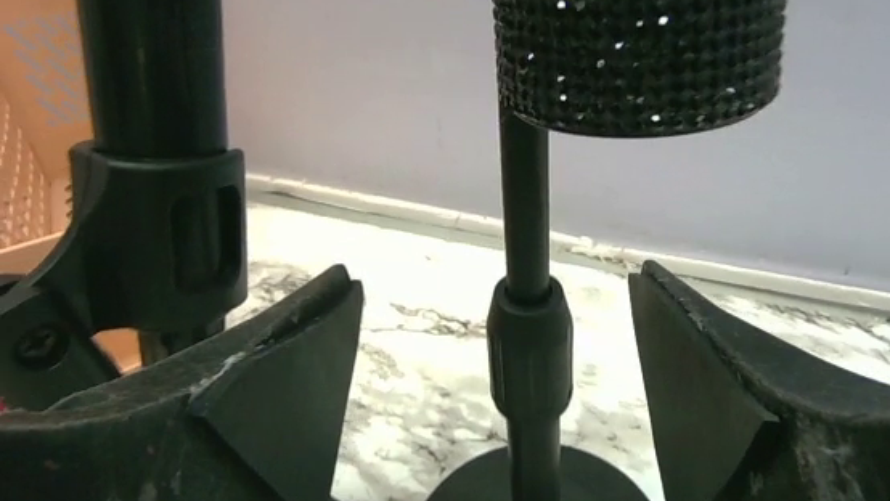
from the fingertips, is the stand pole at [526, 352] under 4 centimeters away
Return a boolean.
true

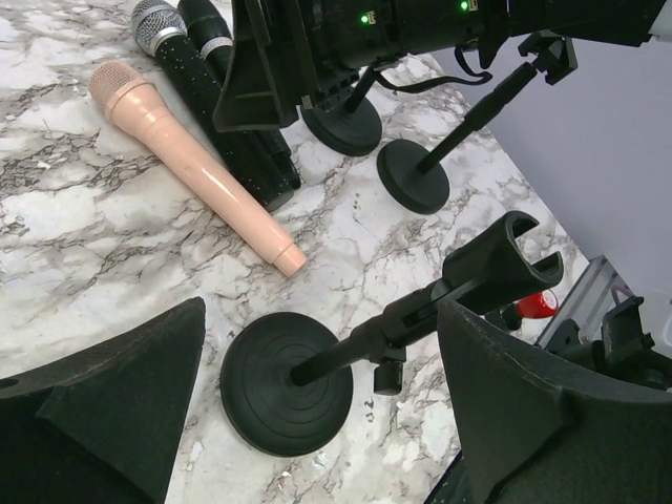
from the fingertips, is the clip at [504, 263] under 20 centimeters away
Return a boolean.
true

